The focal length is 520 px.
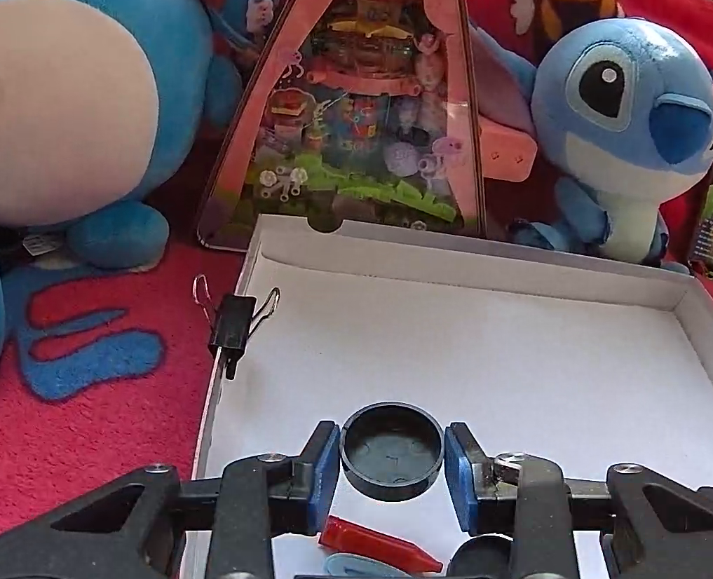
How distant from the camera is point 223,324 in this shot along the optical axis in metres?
0.210

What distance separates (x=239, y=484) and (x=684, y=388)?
0.285 metres

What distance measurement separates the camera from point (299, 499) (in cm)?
9.8

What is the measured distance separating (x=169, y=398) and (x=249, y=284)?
72 mm

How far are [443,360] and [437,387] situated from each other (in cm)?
2.0

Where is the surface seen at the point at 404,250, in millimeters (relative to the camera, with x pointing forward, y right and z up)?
(298, 27, 22)

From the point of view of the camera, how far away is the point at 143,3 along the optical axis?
0.214m

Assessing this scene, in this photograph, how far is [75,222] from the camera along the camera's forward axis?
26.7cm

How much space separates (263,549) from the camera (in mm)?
68

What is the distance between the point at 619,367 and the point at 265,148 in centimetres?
24.0

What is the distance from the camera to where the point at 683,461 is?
22.5 cm

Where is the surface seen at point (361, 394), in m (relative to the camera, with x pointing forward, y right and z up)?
(0.235, 0.002, -0.048)

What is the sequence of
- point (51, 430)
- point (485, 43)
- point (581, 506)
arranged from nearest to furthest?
point (581, 506), point (51, 430), point (485, 43)

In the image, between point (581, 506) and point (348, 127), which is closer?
point (581, 506)

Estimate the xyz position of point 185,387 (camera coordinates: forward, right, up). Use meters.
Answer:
(0.223, -0.077, -0.043)

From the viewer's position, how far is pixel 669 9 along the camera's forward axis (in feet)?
1.085

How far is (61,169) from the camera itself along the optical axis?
0.223m

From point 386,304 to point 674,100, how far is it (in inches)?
8.05

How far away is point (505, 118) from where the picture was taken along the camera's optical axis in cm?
31.1

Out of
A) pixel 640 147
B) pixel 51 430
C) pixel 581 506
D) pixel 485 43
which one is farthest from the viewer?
pixel 485 43

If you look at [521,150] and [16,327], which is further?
[521,150]

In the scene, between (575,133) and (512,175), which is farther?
(512,175)

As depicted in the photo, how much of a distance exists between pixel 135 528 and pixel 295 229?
0.757 ft
